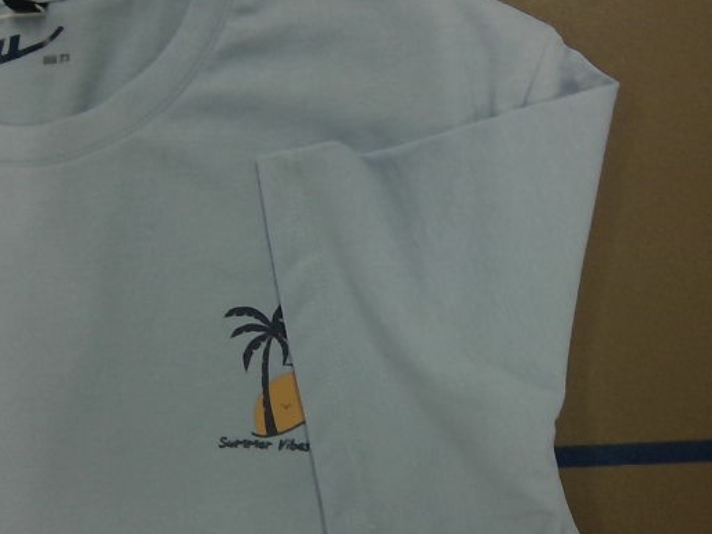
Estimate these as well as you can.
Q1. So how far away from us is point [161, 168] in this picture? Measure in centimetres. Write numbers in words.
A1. Twenty-nine centimetres.

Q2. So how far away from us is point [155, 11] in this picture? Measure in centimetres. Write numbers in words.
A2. Twenty-nine centimetres.

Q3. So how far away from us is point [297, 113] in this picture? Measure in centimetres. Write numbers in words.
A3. Twenty-nine centimetres.

